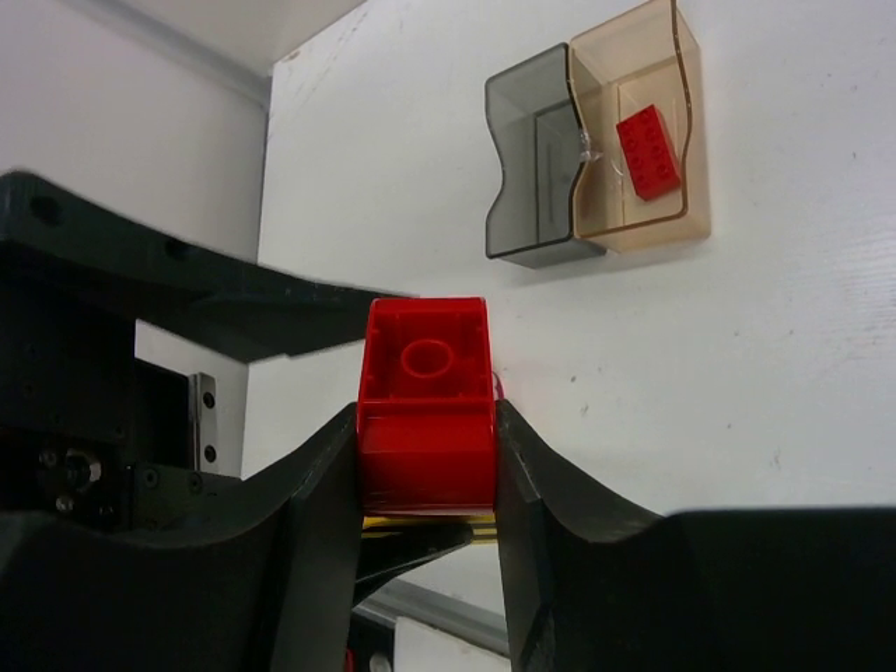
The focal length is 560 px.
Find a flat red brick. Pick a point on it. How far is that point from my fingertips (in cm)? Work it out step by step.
Where the fingertips would meet: pixel (431, 411), depth ≈ 14.9 cm
Flat red brick: pixel (651, 151), depth ≈ 40.7 cm
Ahead = object depth − fingertip depth = 40.7 − 14.9 = 25.8 cm
Right of the fingertips ≈ 15.4 cm
Down from the fingertips ≈ -15.8 cm
Distance = √(ahead² + right² + down²) = √(25.8² + 15.4² + (-15.8)²) = 33.9 cm
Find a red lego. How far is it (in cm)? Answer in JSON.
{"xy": [424, 359], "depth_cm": 14.2}
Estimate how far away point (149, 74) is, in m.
0.807
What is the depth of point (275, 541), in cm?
6.8
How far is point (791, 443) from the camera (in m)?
0.350
